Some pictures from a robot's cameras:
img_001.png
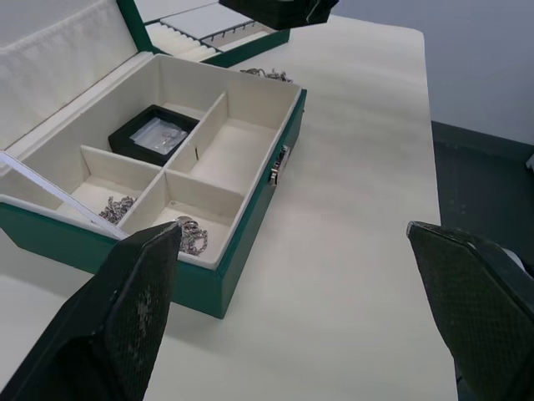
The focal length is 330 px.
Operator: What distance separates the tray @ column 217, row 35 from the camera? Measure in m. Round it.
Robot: 0.51 meters
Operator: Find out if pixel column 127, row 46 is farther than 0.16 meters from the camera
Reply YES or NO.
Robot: YES
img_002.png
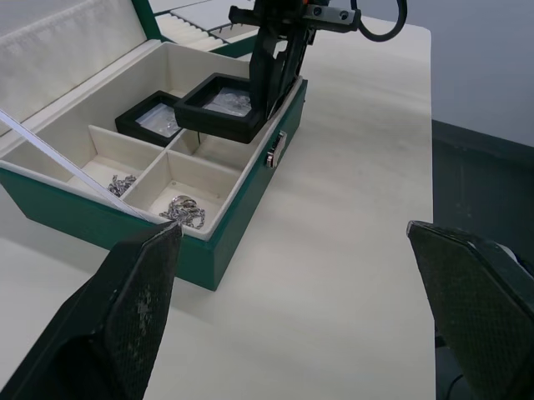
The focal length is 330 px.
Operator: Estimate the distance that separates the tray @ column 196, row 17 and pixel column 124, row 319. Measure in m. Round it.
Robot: 0.60 meters
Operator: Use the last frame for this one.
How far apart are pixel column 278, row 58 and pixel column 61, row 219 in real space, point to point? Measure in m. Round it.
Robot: 0.20 meters
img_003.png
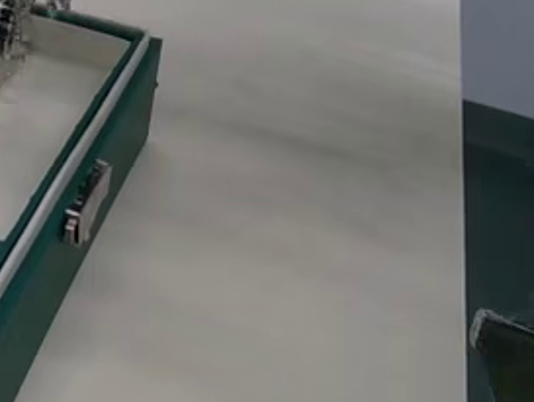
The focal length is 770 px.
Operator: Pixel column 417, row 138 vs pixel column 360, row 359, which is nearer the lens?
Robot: Pixel column 360, row 359
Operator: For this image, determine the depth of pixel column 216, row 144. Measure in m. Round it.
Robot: 0.40 meters
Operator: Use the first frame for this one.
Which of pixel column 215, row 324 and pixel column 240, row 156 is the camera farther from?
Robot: Pixel column 240, row 156
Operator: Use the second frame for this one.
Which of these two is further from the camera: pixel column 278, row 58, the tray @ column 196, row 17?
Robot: The tray @ column 196, row 17
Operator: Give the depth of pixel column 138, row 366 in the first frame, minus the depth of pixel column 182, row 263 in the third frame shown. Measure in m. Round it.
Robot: -0.26 meters
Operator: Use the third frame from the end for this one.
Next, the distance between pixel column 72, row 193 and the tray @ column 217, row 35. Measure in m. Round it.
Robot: 0.36 meters
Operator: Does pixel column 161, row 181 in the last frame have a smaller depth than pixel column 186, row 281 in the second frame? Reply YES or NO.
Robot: NO
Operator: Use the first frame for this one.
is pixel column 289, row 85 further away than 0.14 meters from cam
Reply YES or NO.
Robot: YES
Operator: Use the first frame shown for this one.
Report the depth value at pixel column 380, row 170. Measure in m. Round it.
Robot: 0.34 meters
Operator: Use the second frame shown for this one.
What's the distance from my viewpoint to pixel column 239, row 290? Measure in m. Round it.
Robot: 0.24 meters
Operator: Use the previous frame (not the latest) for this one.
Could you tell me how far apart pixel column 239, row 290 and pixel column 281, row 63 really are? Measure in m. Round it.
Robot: 0.18 meters
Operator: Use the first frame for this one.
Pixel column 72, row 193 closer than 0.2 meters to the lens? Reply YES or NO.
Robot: NO
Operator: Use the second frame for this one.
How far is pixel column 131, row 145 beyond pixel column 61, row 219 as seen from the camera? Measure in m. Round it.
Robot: 0.05 meters
